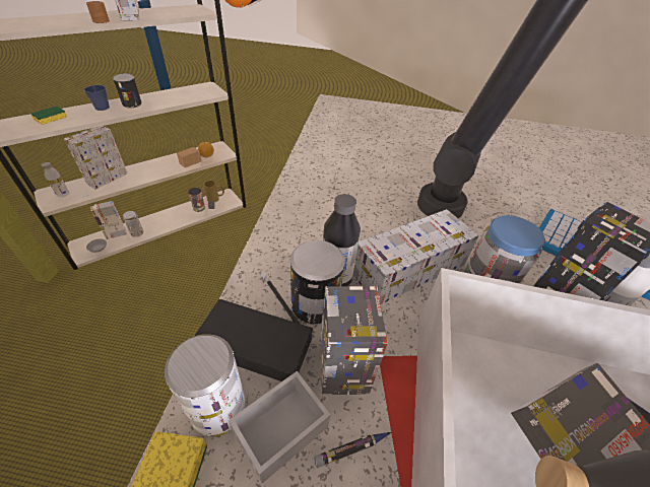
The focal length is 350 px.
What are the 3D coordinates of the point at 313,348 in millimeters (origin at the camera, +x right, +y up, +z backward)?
(-17, -149, -495)

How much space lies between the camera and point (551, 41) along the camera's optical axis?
1.572 feet

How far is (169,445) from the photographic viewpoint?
0.375 meters

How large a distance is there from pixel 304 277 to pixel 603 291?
0.371 m

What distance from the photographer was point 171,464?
36.4 cm

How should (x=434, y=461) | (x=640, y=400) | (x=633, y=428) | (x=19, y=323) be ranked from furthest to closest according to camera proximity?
(x=19, y=323) → (x=640, y=400) → (x=633, y=428) → (x=434, y=461)

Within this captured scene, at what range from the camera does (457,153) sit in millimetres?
615

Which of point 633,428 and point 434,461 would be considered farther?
point 633,428

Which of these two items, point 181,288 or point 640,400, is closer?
point 640,400

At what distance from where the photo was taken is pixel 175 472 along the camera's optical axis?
359mm

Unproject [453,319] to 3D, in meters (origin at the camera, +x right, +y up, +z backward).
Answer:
(0.186, -0.110, -0.506)

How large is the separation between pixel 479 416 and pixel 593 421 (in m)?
0.129

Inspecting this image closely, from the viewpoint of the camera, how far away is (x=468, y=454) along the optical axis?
0.407 m

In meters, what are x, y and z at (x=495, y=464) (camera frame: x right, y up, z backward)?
(0.195, -0.254, -0.401)

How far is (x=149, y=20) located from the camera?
1.228 m

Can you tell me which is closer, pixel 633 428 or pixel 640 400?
pixel 633 428

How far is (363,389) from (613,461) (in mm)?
248

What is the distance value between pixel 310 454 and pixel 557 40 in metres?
0.625

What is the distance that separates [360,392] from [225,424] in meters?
0.166

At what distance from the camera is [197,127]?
8.672 ft

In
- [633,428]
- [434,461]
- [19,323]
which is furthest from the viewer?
[19,323]

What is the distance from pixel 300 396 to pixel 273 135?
2.424m

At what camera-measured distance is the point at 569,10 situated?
1.478ft
